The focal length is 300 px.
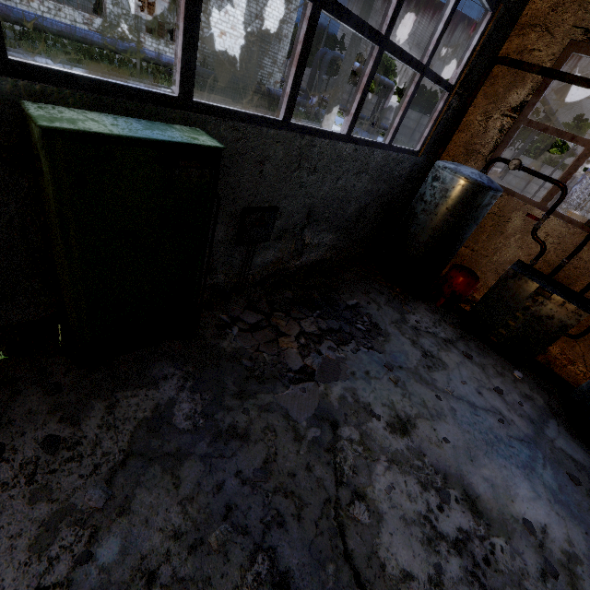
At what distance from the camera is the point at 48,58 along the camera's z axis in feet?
44.2

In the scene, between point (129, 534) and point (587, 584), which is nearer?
point (129, 534)

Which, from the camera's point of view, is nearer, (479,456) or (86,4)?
(479,456)

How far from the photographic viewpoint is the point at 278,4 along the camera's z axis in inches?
957

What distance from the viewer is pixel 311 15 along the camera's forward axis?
3.02m

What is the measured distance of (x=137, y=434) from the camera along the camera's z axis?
9.66ft

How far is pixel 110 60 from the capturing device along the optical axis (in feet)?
56.7

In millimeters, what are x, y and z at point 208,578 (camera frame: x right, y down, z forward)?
(-681, 2241, 2332)

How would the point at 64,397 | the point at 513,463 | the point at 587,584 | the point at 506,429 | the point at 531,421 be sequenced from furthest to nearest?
the point at 531,421 → the point at 506,429 → the point at 513,463 → the point at 587,584 → the point at 64,397

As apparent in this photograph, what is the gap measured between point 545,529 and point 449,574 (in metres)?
1.66

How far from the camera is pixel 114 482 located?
2602 mm

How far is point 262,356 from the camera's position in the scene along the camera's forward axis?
4191 mm

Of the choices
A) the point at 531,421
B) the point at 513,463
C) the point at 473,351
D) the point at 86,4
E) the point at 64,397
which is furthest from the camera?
the point at 86,4

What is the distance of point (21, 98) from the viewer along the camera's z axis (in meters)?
2.04

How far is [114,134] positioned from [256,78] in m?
31.1

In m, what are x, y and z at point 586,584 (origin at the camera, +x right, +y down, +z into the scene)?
(3.18, 3.15, 3.22)

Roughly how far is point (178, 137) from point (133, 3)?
2552cm

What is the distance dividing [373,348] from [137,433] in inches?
145

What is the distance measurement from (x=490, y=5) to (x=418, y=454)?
7.03 m

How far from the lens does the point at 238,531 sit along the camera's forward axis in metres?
2.61

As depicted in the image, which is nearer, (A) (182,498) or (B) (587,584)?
(A) (182,498)

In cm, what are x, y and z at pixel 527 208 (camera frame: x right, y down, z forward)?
(481, -178, 610)

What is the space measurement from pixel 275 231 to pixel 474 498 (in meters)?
4.44
